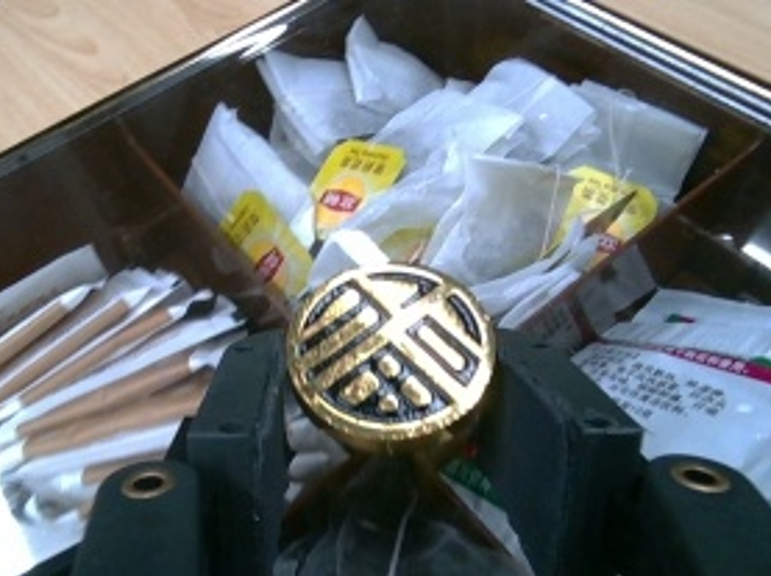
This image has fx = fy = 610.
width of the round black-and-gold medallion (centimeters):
3.0
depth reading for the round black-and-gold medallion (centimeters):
8.9
